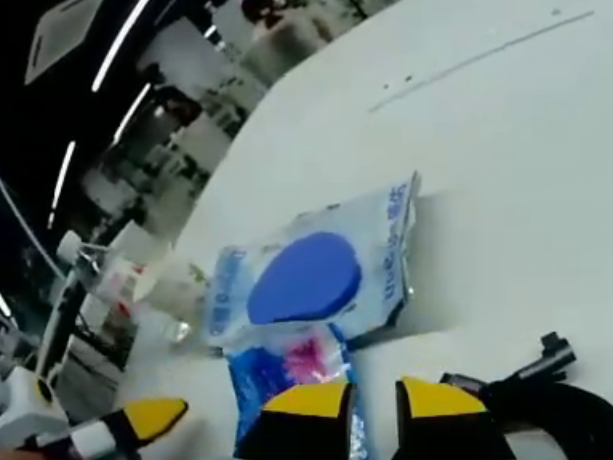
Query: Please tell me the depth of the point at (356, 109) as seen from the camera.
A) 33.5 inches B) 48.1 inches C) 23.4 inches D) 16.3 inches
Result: D
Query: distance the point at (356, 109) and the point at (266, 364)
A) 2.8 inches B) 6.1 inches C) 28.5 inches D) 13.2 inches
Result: D
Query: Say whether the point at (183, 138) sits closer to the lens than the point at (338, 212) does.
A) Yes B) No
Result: B
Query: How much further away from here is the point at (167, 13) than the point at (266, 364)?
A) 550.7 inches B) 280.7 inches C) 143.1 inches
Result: C
